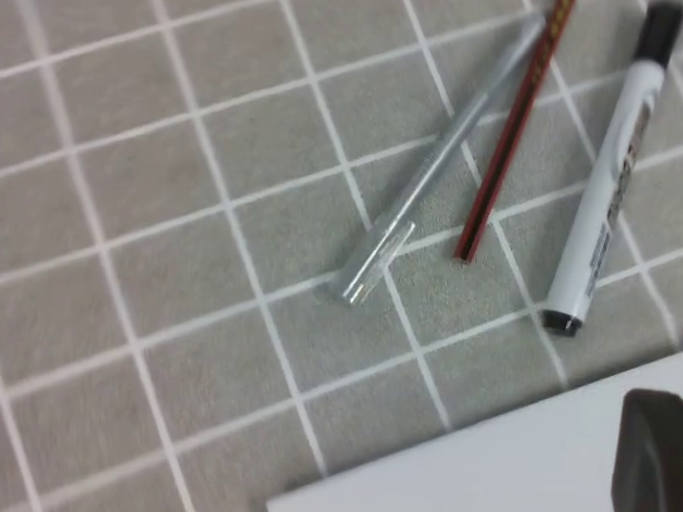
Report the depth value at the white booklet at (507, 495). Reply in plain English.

Looking through the camera, the white booklet at (507, 495) is about 28.2 cm away.

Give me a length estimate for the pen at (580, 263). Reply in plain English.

In real life, the pen at (580, 263) is about 14.9 cm long.

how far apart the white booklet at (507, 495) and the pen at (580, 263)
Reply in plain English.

Measured in 3D, the distance from the white booklet at (507, 495) to the pen at (580, 263) is 9.1 cm.

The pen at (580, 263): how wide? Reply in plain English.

The pen at (580, 263) has a width of 1.4 cm.

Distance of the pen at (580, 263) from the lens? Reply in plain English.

Looking through the camera, the pen at (580, 263) is about 29.2 cm away.

